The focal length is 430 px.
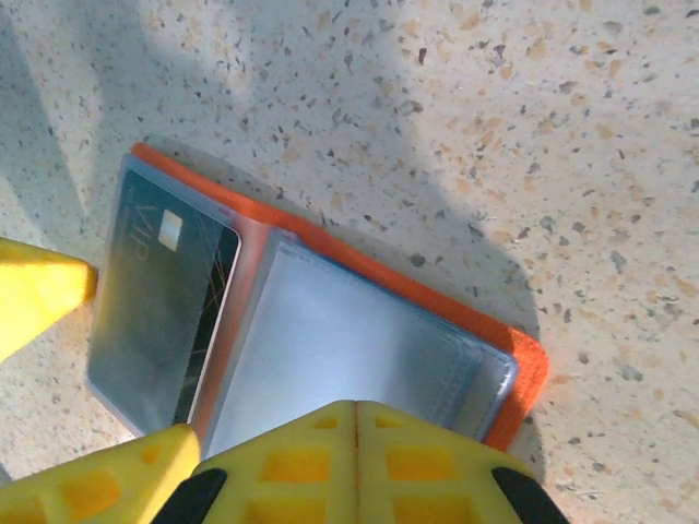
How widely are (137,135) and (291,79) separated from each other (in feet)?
0.23

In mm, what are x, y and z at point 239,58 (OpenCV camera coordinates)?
(-34, -63, 128)

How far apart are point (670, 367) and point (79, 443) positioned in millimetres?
228

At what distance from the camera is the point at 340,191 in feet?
0.38

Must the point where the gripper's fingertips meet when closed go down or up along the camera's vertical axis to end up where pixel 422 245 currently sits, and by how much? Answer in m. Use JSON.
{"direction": "up", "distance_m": 0.040}

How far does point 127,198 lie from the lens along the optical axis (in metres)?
0.14

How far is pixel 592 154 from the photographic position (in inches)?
3.33

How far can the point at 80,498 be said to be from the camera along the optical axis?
0.09 m

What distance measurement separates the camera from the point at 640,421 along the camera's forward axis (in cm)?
8.4

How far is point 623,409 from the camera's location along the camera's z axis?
86mm

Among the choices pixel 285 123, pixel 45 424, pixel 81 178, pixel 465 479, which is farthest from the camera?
pixel 45 424

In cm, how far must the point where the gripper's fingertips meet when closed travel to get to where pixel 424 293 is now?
3.3

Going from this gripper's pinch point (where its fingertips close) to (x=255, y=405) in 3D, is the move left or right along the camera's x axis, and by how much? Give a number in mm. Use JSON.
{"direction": "left", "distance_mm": 29}

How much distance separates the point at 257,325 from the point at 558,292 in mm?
77

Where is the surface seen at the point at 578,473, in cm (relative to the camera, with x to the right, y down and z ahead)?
(4.9, 4.4, 9.1)

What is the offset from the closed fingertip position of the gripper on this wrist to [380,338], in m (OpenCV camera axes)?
(0.006, -0.017, 0.009)

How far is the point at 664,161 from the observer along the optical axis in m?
0.08

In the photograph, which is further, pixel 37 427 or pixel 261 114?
pixel 37 427

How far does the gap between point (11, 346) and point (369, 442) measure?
6.41 inches

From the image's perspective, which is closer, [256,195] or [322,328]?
[322,328]

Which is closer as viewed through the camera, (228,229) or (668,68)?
(668,68)

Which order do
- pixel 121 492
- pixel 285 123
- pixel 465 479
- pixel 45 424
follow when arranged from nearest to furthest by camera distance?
pixel 465 479
pixel 121 492
pixel 285 123
pixel 45 424

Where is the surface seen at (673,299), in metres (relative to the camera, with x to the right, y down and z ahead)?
(0.061, 0.006, 0.080)

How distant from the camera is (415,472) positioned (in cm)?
7.3

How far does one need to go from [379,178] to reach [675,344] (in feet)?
0.23

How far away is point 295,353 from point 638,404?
78mm

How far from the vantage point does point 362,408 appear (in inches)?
3.33
